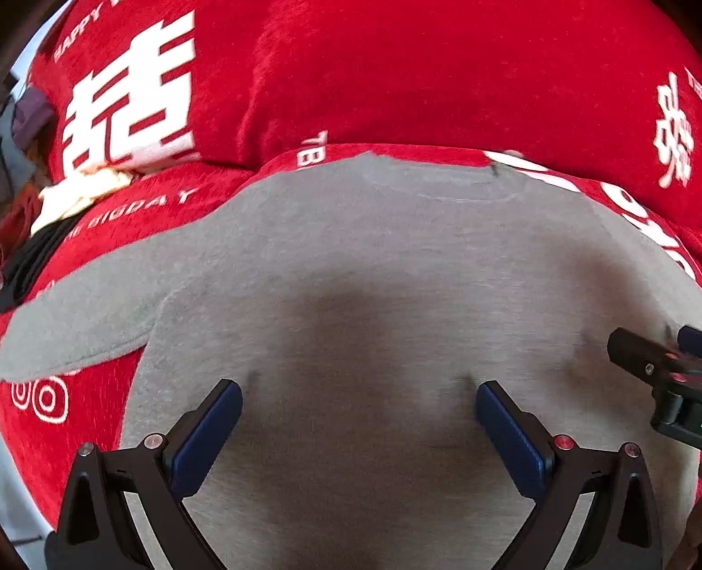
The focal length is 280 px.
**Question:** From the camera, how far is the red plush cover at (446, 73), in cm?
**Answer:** 21.3 cm

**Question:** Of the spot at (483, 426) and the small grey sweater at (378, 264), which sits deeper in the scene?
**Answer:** The small grey sweater at (378, 264)

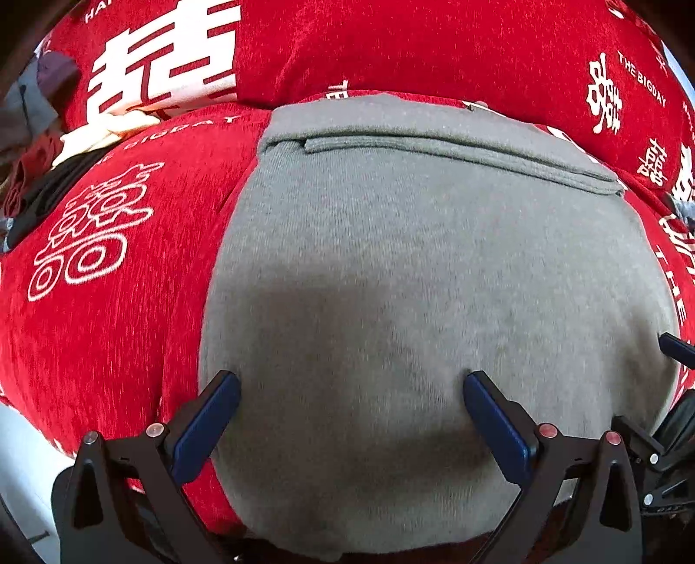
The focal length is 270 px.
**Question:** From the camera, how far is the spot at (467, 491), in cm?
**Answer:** 8.6 cm

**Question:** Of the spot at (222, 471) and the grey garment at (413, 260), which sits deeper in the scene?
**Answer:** The grey garment at (413, 260)

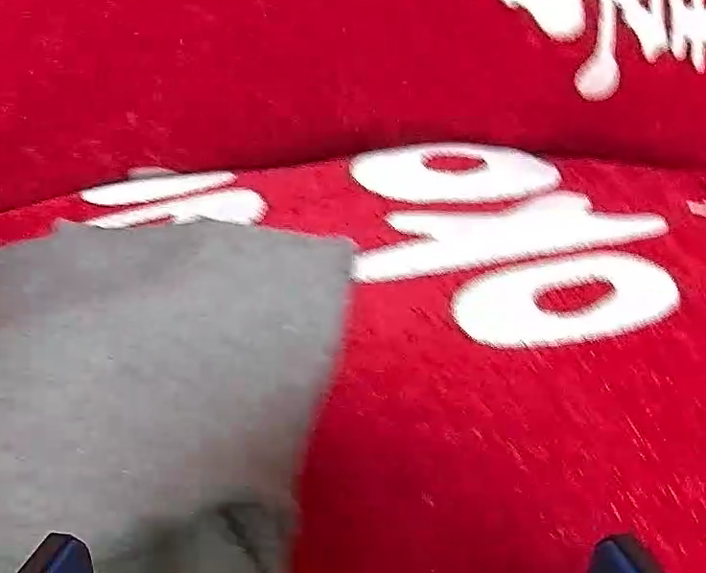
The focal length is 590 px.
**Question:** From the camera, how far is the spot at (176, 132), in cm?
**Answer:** 34.5 cm

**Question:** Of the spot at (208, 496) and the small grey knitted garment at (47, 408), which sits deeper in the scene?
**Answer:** The small grey knitted garment at (47, 408)

